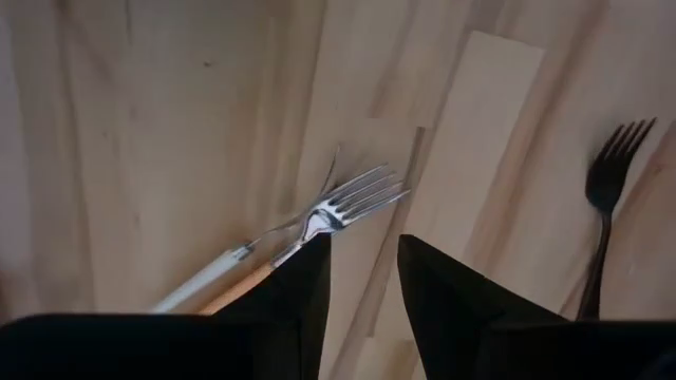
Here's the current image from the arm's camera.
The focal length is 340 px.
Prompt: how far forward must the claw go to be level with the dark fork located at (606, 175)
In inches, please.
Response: 3.8

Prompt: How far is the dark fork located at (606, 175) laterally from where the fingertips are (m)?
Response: right by 0.149

